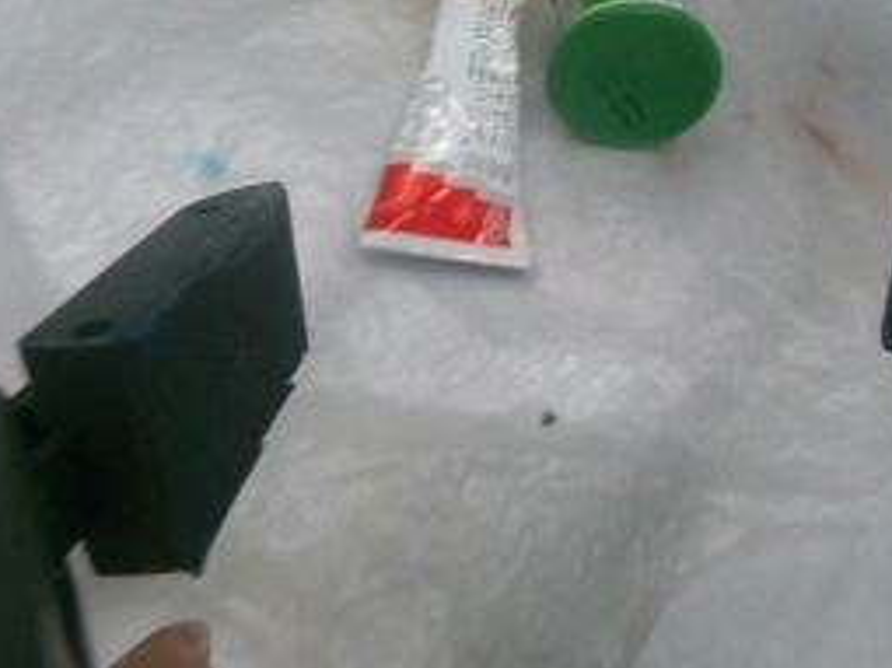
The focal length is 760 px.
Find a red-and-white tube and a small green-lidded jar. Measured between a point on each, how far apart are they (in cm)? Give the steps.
Red-and-white tube: pixel (459, 103), depth ≈ 16.8 cm
Small green-lidded jar: pixel (627, 29), depth ≈ 16.0 cm
Offset in the image plane ≈ 3.9 cm
Depth offset = 16.8 - 16.0 = 0.8 cm
Total distance = √(offset in the image plane² + depth offset²) = √(3.9² + 0.8²) = 4.0 cm
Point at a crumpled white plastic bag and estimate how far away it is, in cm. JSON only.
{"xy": [61, 50], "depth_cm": 17.1}
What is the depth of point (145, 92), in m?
0.168
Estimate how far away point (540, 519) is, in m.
0.131
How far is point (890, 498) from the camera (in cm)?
14.4
